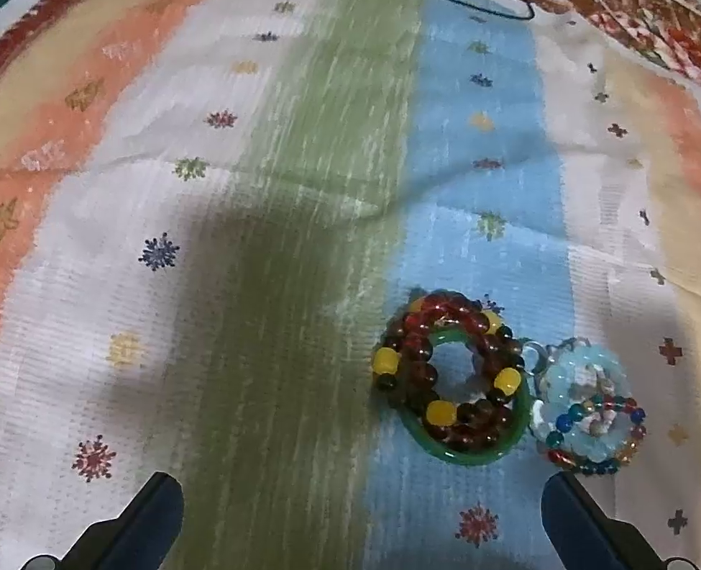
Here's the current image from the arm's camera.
I'm wondering how far the spot at column 67, row 46 is from the spot at column 141, row 134. (in cm) Answer in JSON.
Answer:
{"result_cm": 19.9}
Which one's further back, the spot at column 462, row 338 or the spot at column 280, row 75? Answer in JSON.
Answer:
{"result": "spot at column 280, row 75"}
Distance of the spot at column 141, row 134 from camera < 12 cm? Answer in JSON.
Answer:
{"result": false}
